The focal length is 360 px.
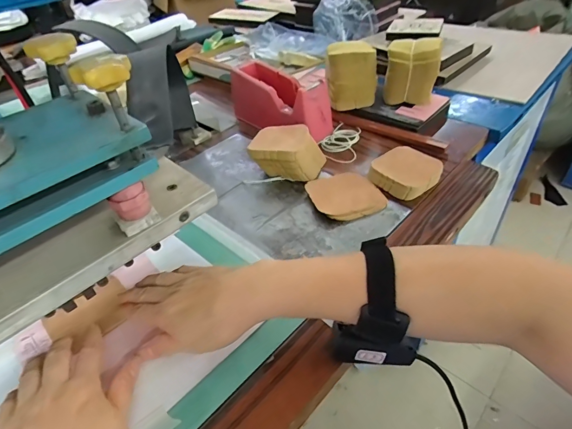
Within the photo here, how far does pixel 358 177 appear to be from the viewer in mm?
526

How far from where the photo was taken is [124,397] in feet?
0.953

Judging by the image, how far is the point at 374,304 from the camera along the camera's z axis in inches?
10.59

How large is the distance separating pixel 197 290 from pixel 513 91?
95.4 centimetres

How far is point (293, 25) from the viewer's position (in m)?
1.063

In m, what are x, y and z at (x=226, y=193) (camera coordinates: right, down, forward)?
(-0.086, -0.030, 0.525)

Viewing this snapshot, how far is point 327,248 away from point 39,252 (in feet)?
0.941

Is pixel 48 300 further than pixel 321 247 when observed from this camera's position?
No

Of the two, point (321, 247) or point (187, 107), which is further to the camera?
point (187, 107)

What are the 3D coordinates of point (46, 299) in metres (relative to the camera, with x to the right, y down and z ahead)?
(-0.186, 0.066, 0.282)

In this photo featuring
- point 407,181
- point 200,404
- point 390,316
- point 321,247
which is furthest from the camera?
point 407,181

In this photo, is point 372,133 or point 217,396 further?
point 372,133

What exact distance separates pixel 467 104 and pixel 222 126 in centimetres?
46.0

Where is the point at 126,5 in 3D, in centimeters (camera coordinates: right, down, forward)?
(-83.1, -109.1, 189.9)

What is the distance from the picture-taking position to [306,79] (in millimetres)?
762

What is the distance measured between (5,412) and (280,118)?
49.8 centimetres

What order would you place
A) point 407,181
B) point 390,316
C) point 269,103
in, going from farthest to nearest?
point 269,103
point 407,181
point 390,316

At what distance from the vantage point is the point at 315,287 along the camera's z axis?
0.286 meters

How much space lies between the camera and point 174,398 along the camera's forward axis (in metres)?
0.315

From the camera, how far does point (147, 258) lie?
1.431ft

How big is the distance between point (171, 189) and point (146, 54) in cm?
29.5

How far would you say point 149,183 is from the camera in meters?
0.375

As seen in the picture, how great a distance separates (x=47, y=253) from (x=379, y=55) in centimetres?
69.5
